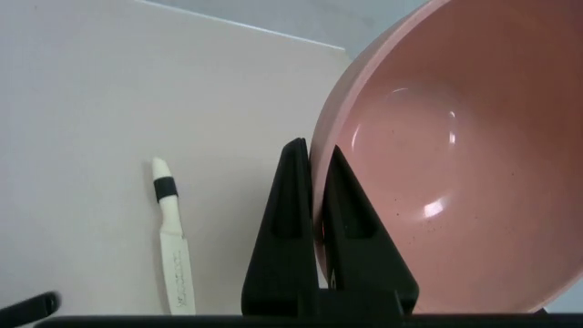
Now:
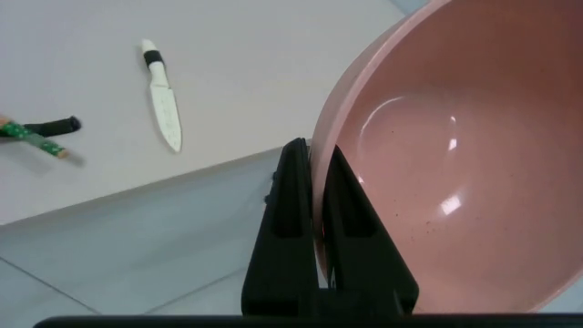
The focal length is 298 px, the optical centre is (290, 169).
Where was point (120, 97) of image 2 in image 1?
[118, 253]
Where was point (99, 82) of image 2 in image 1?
[91, 224]
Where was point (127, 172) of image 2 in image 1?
out of view
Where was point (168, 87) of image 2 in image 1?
[182, 234]
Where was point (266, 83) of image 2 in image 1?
hidden
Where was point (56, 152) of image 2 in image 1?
out of view
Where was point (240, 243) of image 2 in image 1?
out of view
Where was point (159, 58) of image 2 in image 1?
[174, 188]
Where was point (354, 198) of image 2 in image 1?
on the gripper
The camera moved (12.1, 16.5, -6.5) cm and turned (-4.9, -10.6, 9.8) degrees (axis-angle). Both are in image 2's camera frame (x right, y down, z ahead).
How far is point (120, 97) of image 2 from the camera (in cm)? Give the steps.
Same point in image 1: (118, 253)
Lens distortion: small
With the camera's turn undone = (118, 253) rotated by (4.9, 10.6, -9.8) degrees = (200, 241)
Parallax in y = 241 - 97 = 144 px
Pixels from centre = 241 - 169 = 72 px
Depth = (focal length * move down - pixels from centre * move ahead) / parallax = (298 * 16.5 - 72 * (-6.5)) / 144 = (4917 - (-468)) / 144 = 5385 / 144 = 37.4 cm
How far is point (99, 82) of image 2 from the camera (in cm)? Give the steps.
Same point in image 1: (91, 224)
Lens distortion: small
With the camera's turn undone = (91, 224) rotated by (4.9, 10.6, -9.8) degrees = (173, 219)
Parallax in y = 219 - 82 = 137 px
Pixels from centre = 219 - 169 = 50 px
Depth = (focal length * move down - pixels from centre * move ahead) / parallax = (298 * 16.5 - 50 * (-6.5)) / 137 = (4917 - (-325)) / 137 = 5242 / 137 = 38.3 cm
